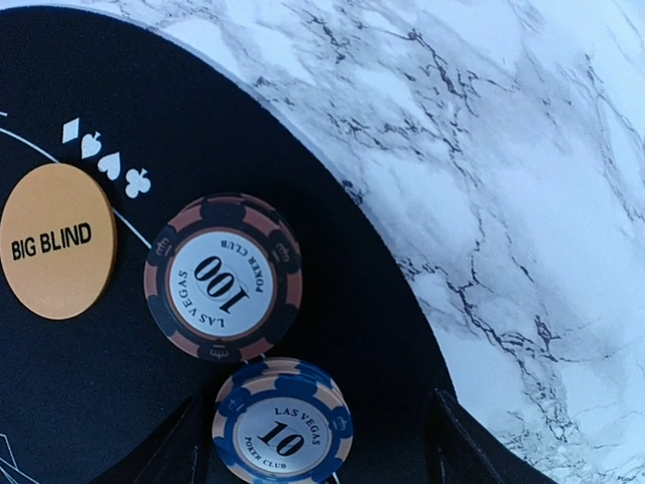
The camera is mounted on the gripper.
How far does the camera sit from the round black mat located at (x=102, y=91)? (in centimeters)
9.1 centimeters
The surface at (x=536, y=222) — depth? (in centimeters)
10.6 centimeters
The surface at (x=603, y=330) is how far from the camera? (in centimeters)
11.0 centimeters
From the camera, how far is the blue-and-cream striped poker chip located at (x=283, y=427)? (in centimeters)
8.6 centimeters
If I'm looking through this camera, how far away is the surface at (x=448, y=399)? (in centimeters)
8.5 centimeters
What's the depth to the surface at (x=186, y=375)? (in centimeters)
9.3 centimeters
